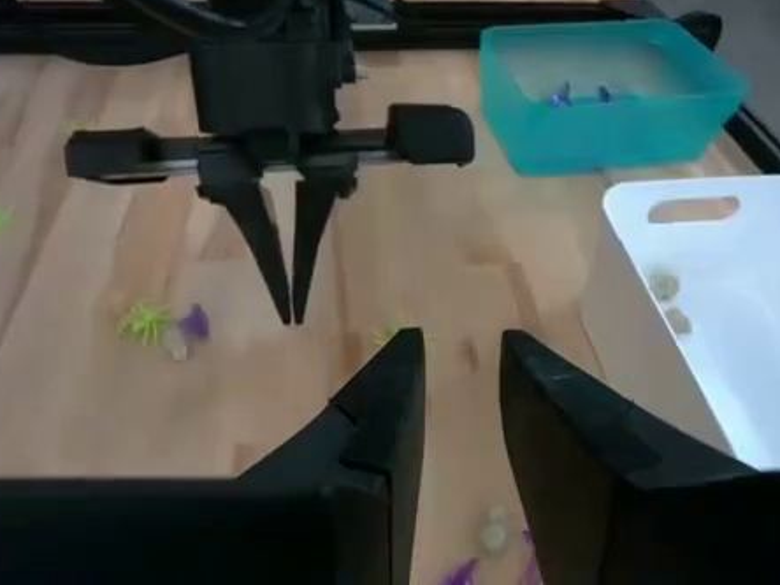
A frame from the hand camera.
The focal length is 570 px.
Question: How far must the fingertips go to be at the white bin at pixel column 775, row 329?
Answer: Roughly 312mm

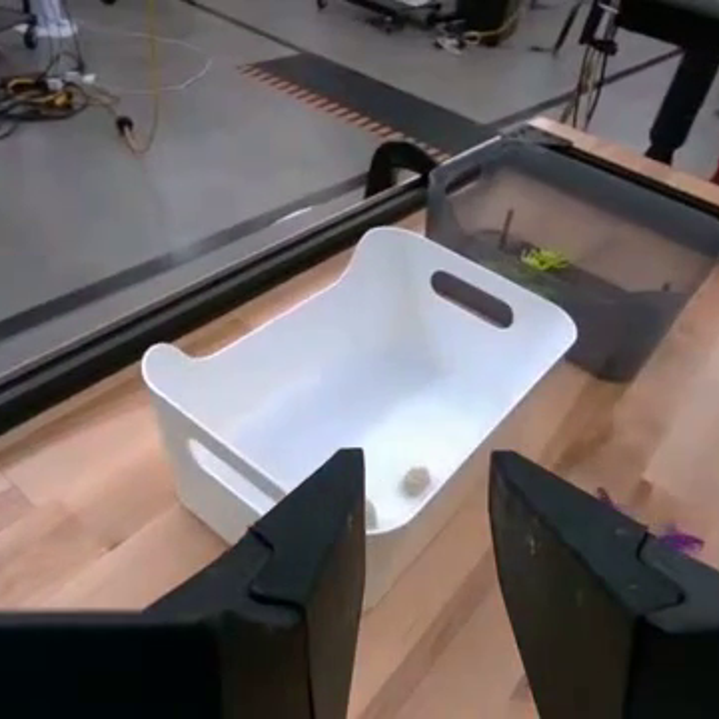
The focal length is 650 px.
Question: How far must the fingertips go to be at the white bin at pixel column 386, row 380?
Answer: Roughly 295mm

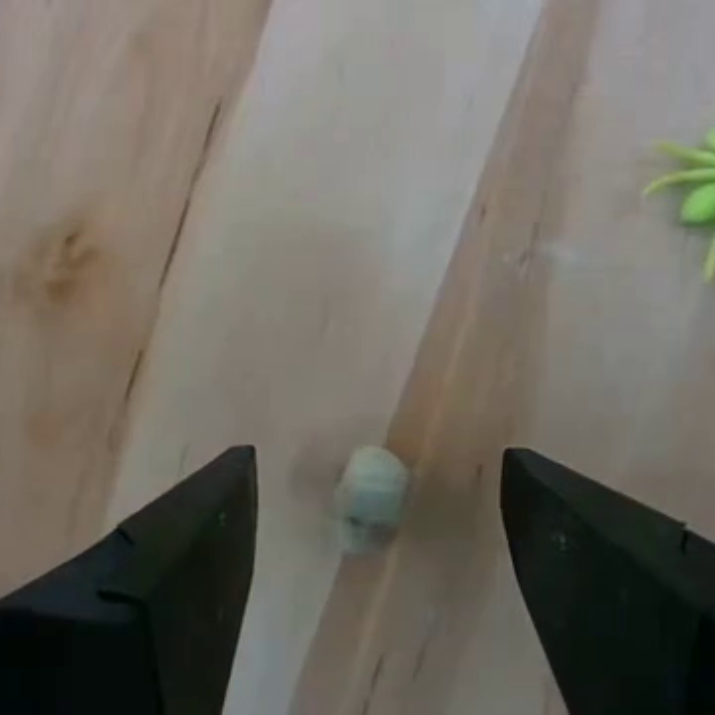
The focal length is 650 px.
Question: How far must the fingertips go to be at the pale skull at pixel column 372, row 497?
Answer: Roughly 9mm

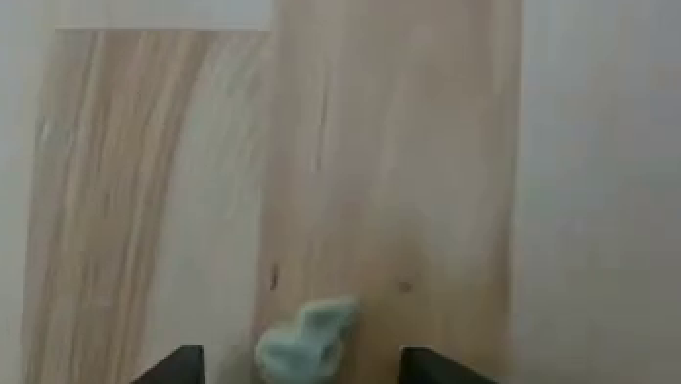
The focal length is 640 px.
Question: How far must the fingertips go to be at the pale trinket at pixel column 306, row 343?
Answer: Roughly 6mm

